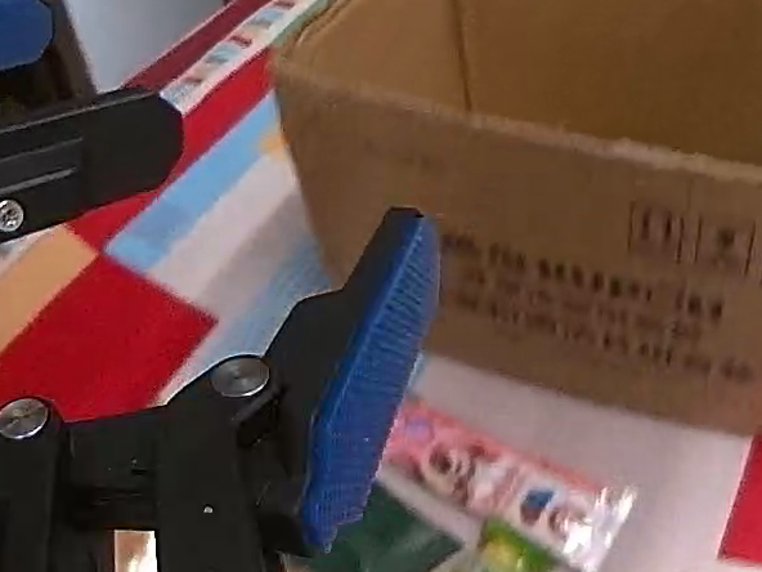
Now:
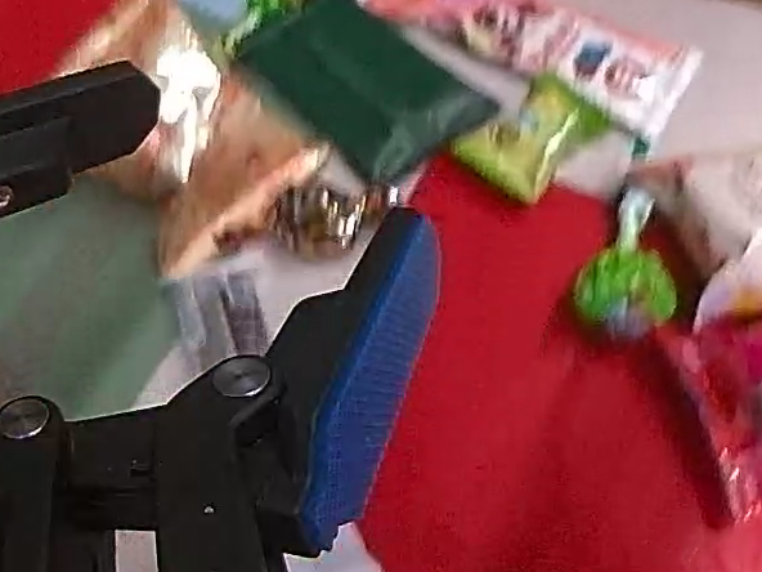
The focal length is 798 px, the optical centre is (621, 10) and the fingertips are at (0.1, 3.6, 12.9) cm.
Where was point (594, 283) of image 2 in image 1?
out of view
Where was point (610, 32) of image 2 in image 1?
[553, 478]
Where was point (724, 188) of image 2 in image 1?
out of view
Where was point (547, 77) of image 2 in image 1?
[496, 524]
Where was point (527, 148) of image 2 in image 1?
out of view
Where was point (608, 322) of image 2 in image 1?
out of view
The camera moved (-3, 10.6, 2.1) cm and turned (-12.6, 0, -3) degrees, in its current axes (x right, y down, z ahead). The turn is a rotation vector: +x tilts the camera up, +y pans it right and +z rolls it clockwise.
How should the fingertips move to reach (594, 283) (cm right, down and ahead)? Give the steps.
In image 1: out of view, so can't triangulate
Estimated depth: about 19.7 cm
Right of the camera: about -0.7 cm
Down from the camera: about 7.0 cm
From the fingertips = (right, down, depth) - fingertips = (-0.7, 7.0, 19.7) - (0.1, 3.6, 12.9) = (-0.8, 3.4, 6.8) cm
Between the fingers? no
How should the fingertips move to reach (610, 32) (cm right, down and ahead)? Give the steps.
In image 1: (553, 478)
Lens distortion: too large to triangulate
Estimated depth: about 27.8 cm
Right of the camera = (x - centre x) * depth / focal length = (610 - 621) * 27.8 / 798 = -0.4 cm
Down from the camera = (y - centre y) * depth / focal length = (32 - 10) * 27.8 / 798 = 0.8 cm
From the fingertips = (right, down, depth) - fingertips = (-0.4, 0.8, 27.8) - (0.1, 3.6, 12.9) = (-0.5, -2.8, 14.9) cm
Between the fingers? no
